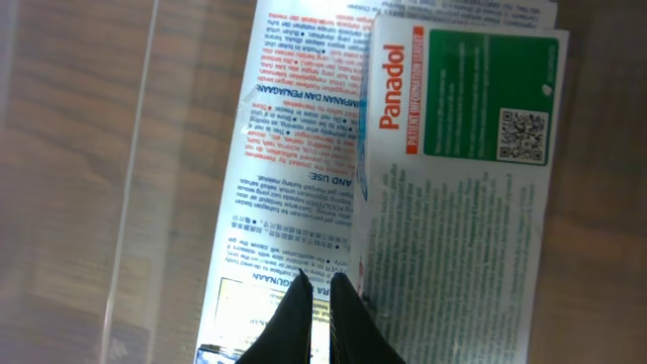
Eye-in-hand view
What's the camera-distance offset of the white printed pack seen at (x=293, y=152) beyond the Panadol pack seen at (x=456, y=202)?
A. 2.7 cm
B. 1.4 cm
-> A
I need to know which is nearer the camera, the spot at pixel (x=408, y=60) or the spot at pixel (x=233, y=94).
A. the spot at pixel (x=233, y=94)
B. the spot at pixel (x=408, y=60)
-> B
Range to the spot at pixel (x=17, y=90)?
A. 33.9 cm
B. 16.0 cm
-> B
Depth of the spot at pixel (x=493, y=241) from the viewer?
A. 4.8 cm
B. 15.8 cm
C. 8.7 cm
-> C
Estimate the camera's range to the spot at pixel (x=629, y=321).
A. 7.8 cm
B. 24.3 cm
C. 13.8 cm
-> C
